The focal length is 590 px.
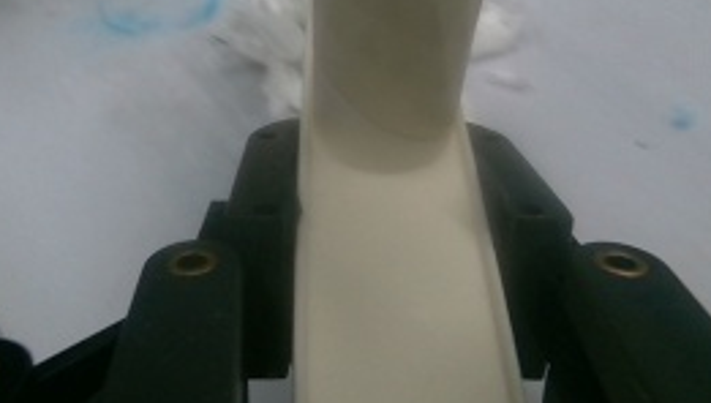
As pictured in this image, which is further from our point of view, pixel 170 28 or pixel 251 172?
pixel 170 28

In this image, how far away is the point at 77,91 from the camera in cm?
20.5

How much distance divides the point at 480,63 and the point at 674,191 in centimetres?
8.1

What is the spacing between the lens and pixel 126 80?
210 millimetres

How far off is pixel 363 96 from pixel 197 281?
0.04 metres

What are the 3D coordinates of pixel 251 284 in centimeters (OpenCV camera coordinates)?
(-1.4, 1.1, 7.9)

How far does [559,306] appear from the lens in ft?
0.26

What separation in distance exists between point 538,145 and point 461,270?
0.14 meters

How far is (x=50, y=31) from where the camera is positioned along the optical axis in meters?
0.22

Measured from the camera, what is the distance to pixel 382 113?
3.63 inches

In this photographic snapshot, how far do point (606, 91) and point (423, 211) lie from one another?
0.559 ft

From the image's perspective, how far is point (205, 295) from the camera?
0.219ft

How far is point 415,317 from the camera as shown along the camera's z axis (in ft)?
0.26

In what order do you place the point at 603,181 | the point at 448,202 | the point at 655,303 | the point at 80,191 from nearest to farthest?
1. the point at 655,303
2. the point at 448,202
3. the point at 80,191
4. the point at 603,181

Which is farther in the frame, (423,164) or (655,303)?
(423,164)

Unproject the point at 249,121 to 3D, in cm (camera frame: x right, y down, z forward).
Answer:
(-3.7, -2.8, 20.4)

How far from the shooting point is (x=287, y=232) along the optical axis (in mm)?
81

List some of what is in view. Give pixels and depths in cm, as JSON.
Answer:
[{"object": "cream brush", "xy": [404, 235], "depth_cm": 8.6}]
